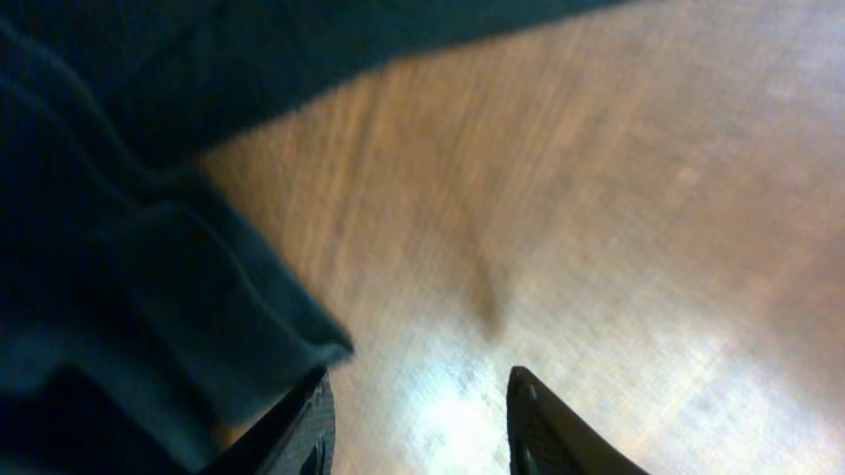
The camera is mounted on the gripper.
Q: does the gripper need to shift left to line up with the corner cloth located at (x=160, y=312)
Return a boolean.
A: True
